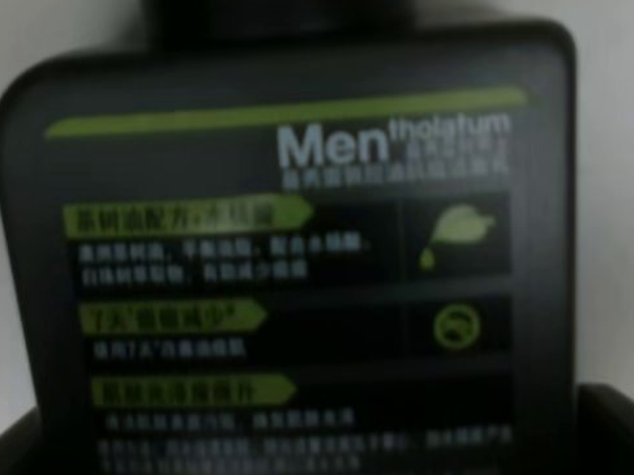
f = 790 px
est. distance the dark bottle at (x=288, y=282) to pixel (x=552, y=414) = 31 millimetres.
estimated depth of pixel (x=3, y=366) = 126 millimetres.
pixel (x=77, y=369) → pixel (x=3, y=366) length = 49 millimetres.
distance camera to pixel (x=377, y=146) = 77 millimetres.
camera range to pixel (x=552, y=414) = 84 millimetres.
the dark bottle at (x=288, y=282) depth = 80 millimetres.
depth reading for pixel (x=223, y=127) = 76 millimetres.
